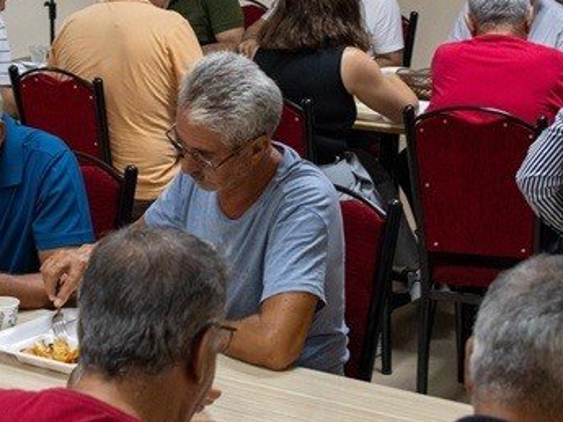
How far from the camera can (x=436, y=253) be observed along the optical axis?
5011 mm

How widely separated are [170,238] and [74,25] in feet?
11.4

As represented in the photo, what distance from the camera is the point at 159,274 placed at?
2225mm

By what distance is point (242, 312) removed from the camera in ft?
11.4

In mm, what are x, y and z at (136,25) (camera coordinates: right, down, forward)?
(-477, -611, 5547)

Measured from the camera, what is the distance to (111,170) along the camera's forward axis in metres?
4.31

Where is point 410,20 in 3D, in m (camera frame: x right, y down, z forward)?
(0.59, -0.87, 7.75)

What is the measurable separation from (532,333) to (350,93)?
361 centimetres

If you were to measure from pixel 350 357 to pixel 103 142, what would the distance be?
6.66ft

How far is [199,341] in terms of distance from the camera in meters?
2.27

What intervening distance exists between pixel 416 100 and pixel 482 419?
3.70m

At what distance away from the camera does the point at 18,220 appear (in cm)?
395

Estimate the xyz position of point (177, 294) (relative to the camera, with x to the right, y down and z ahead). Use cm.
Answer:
(-14, 11, 223)

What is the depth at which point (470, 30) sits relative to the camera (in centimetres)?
572

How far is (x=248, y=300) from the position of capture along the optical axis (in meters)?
3.48

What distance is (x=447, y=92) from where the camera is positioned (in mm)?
5411

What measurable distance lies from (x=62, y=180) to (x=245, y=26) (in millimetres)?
4106
